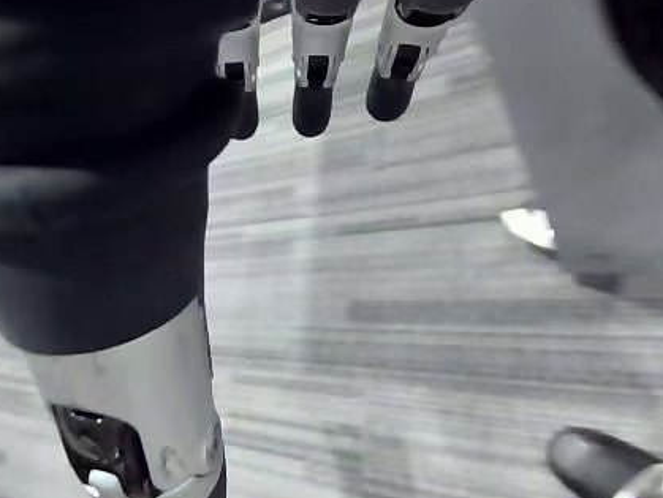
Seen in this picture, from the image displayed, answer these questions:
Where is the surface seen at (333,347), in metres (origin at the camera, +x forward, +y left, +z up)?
(0.667, 0.000, -0.134)

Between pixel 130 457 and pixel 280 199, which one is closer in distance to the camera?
pixel 130 457

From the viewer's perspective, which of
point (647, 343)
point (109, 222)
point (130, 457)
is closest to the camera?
point (109, 222)

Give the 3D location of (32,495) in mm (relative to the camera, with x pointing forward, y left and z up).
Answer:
(819, 550, -459)

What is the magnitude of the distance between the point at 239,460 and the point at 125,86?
71.0 cm

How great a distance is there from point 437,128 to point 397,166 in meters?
0.08

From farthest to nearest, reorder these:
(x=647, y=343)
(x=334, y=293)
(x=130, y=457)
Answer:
(x=334, y=293) → (x=647, y=343) → (x=130, y=457)

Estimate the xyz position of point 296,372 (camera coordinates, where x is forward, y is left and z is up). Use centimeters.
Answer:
(67.7, 5.1, -17.3)

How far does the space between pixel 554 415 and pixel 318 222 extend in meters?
0.39

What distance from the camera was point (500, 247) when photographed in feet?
2.04

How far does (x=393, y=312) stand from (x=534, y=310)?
0.525 ft

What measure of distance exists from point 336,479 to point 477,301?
278 mm

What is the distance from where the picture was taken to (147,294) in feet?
0.18

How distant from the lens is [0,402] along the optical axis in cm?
95.3

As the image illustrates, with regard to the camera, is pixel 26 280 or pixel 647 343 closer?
pixel 26 280

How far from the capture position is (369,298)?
670mm

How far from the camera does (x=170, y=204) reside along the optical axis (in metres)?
0.05

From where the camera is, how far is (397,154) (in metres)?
0.73

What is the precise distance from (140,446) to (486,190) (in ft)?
2.06

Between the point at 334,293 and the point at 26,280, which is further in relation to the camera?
the point at 334,293

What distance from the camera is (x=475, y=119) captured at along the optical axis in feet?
2.29

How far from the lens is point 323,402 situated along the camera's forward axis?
644 millimetres

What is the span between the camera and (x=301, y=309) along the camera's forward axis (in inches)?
27.91
